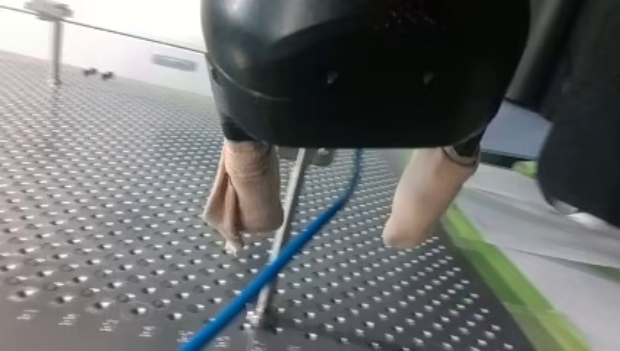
Question: From where this photo was taken, how far away is pixel (338, 284)?
A: 32.6 cm
B: 16.6 cm
Answer: A

Question: What's the spatial distance between pixel (255, 329) and pixel (113, 85)?
A: 256.7 cm
B: 62.1 cm
C: 126.3 cm
Answer: B

Question: Estimate how far from the lens pixel (106, 157) is.
A: 44.5 cm
B: 131.7 cm
C: 226.5 cm
D: 76.6 cm
Answer: A

